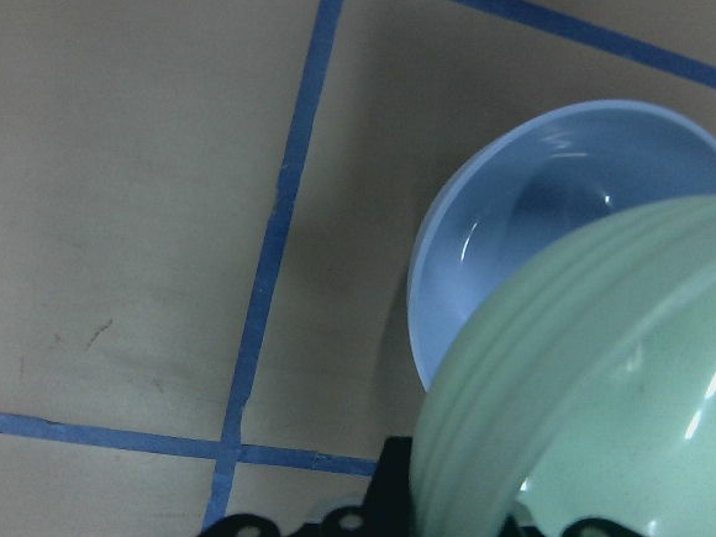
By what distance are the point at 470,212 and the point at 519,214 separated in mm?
26

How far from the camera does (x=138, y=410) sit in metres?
0.281

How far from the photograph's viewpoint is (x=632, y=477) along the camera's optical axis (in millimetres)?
166

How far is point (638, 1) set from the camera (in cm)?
27.1

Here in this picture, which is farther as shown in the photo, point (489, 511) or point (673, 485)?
point (673, 485)

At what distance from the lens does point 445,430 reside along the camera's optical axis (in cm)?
11.5

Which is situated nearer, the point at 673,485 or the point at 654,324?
the point at 654,324

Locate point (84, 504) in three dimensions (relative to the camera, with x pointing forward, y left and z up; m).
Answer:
(0.287, 0.136, -0.117)

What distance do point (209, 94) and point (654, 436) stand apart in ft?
0.706

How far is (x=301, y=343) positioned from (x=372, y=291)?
0.043 metres

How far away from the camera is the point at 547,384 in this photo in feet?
0.314

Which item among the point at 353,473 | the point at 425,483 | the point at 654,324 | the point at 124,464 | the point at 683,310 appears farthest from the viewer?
the point at 353,473

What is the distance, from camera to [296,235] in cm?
27.2

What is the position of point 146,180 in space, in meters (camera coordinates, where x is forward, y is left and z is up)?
(0.256, 0.094, 0.039)

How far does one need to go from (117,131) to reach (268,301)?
0.101 metres

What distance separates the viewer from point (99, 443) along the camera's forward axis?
0.281 metres

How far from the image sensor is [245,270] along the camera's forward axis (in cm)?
27.3

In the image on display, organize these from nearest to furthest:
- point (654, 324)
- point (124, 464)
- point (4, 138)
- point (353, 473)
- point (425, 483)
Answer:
point (654, 324) < point (425, 483) < point (4, 138) < point (124, 464) < point (353, 473)

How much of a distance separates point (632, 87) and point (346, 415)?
21.9cm

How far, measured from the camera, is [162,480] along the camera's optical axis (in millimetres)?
291

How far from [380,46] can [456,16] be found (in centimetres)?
3.7

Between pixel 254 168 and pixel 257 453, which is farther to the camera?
pixel 257 453

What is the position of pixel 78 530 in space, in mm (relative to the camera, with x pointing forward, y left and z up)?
(290, 140, -132)
